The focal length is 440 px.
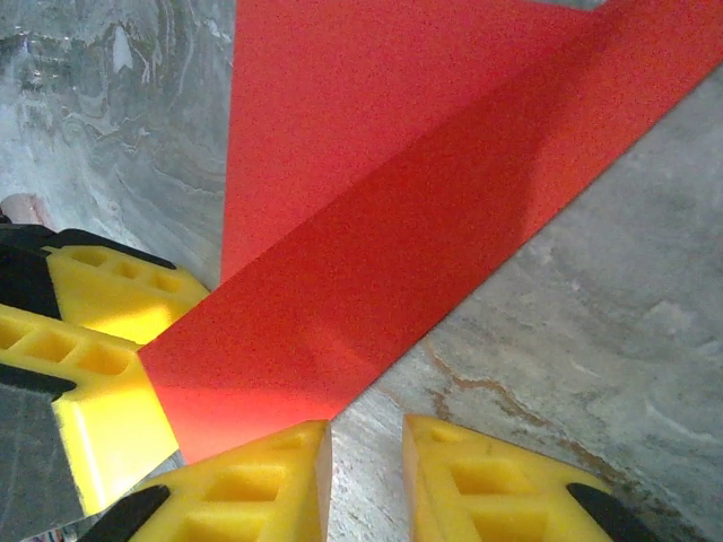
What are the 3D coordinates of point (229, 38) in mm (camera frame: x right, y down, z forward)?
(-39, -69, 129)

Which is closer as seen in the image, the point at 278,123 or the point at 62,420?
the point at 62,420

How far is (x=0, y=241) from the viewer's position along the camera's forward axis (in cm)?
13.2

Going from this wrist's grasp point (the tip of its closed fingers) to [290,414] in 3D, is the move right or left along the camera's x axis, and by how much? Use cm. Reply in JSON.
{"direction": "left", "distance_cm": 2.1}

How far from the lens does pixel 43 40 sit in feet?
0.852

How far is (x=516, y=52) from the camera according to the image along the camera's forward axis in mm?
73

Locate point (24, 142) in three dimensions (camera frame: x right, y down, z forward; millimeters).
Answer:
(-257, -98, 332)

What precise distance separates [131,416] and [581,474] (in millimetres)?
96

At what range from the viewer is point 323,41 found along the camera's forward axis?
0.103m

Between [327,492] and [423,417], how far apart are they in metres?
0.025

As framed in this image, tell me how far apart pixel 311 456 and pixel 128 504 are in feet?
0.089

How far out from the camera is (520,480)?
6.8 cm

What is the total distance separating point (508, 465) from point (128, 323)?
0.409ft

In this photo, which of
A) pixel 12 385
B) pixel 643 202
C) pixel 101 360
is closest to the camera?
pixel 643 202

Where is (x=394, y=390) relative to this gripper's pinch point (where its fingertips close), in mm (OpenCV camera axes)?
(6, -8, 10)

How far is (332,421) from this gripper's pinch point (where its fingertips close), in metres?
0.030

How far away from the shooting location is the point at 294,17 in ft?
0.355

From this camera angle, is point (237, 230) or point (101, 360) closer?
point (101, 360)

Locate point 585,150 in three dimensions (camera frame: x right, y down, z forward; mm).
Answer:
(35, -19, 68)

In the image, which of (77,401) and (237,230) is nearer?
(77,401)

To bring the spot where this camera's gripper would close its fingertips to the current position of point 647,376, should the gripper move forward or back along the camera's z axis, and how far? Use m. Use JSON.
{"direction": "back", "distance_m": 0.027}

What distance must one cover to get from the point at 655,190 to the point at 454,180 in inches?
1.30

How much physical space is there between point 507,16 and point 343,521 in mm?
128

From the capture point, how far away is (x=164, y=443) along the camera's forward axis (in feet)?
0.370

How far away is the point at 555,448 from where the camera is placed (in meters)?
0.078

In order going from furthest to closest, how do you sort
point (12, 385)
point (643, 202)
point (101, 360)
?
point (101, 360) > point (12, 385) > point (643, 202)

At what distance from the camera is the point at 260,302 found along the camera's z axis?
0.116 m
